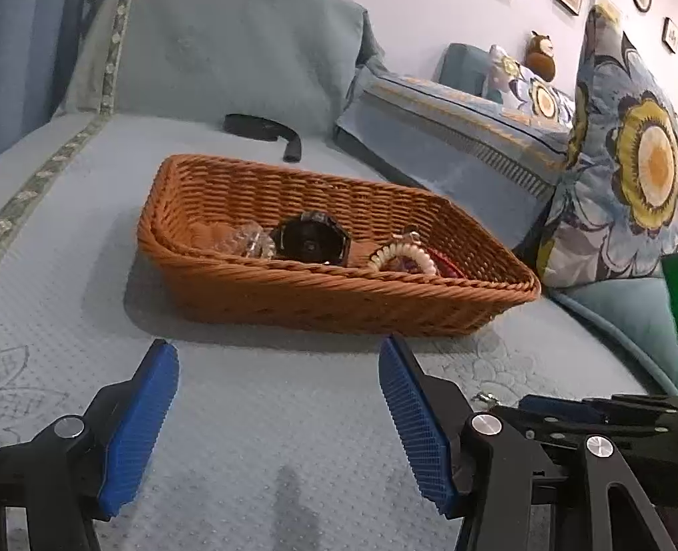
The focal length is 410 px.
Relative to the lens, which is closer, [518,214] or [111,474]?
[111,474]

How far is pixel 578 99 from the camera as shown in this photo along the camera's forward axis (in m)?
0.46

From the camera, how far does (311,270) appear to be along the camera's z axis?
0.738 feet

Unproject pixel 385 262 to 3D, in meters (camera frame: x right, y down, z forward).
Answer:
(0.037, -0.010, 0.322)

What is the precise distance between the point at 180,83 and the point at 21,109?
43.0 centimetres

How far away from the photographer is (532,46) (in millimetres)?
1418

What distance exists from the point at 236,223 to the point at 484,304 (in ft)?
0.74

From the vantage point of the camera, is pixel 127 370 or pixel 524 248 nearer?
pixel 127 370

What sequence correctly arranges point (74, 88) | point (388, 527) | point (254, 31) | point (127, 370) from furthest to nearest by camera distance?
point (254, 31) > point (74, 88) > point (127, 370) > point (388, 527)

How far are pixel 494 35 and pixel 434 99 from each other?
2.963 feet

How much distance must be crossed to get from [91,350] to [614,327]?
1.735ft

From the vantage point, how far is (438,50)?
1324 mm

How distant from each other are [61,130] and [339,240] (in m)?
0.67

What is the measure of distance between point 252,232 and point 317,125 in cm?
89.7

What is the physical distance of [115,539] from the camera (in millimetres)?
118

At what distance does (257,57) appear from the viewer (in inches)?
37.76

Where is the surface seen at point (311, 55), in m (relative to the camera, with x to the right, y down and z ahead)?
(-0.060, -0.602, 1.015)

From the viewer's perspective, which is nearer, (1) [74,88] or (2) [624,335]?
(2) [624,335]

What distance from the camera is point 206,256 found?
0.671 feet

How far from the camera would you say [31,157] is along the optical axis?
455 millimetres

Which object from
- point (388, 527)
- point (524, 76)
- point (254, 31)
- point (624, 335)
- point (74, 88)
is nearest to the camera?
point (388, 527)

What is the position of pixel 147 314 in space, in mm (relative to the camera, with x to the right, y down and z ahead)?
(-121, 26, 241)

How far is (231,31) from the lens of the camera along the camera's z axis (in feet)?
2.99
